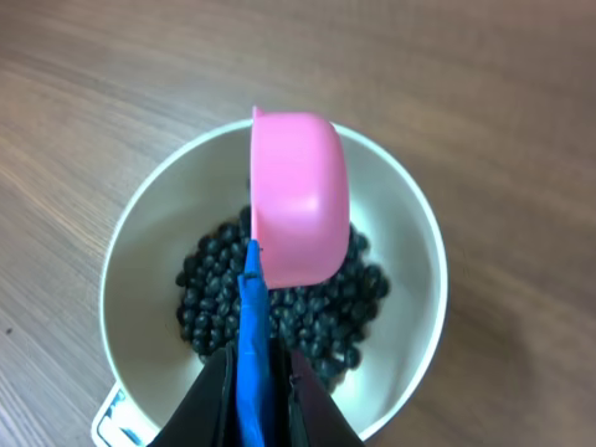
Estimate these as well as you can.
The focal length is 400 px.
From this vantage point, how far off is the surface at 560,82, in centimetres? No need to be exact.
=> 30 centimetres.
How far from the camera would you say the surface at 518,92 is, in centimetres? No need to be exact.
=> 31 centimetres.
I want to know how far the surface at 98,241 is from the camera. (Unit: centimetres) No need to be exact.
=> 34 centimetres.
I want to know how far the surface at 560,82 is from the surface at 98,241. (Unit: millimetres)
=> 381 millimetres.
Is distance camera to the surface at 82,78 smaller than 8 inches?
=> No.
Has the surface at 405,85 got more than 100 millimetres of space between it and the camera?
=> Yes.
